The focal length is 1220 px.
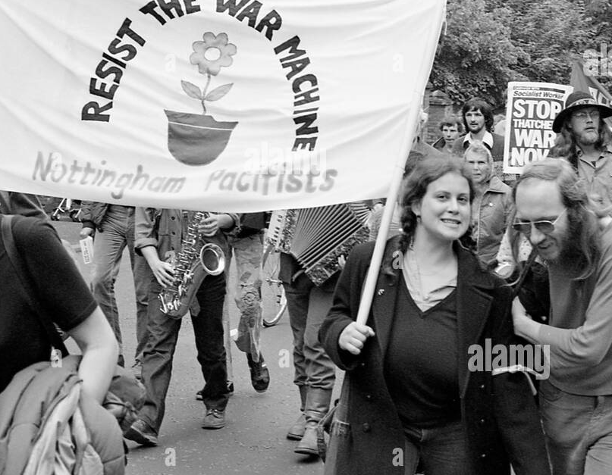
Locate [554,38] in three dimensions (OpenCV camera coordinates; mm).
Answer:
(6431, -5157, 31621)

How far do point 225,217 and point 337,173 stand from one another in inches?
85.9

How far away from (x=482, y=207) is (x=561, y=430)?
325 centimetres

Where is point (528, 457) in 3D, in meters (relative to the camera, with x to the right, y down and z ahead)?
(0.69, 0.68, 3.85)

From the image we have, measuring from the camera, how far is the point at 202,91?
5.09 m

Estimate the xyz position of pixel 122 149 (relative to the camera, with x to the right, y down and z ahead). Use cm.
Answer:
(-75, -36, 500)

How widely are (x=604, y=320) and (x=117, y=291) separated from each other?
8.31 m

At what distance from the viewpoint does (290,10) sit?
5.03m

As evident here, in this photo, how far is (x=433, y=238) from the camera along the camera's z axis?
158 inches

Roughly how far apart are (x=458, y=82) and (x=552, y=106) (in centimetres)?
1592

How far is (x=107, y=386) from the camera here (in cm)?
326

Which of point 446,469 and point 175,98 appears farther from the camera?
point 175,98

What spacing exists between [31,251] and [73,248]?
11.3m

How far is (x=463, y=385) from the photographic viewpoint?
12.5ft

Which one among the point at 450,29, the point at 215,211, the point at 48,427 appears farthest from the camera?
the point at 450,29

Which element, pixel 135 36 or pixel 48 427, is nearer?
pixel 48 427

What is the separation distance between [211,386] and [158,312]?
70 cm

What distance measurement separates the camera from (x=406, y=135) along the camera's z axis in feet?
13.9

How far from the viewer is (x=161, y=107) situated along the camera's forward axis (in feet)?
16.6

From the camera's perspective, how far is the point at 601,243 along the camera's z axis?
414 cm

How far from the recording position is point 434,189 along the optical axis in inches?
156

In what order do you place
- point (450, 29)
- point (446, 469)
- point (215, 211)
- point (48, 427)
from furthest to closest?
point (450, 29)
point (215, 211)
point (446, 469)
point (48, 427)

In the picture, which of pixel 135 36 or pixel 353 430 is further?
pixel 135 36
